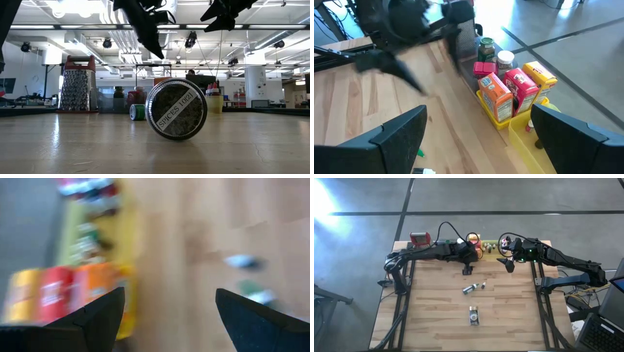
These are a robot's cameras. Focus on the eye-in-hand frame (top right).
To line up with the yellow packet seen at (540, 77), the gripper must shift right.
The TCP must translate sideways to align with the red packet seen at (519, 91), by 10.1 centimeters right.
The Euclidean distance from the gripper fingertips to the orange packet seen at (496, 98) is 20.1 centimeters.
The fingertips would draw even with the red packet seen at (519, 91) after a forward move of 21.9 centimeters.
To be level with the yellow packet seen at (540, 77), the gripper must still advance 23.5 centimeters.
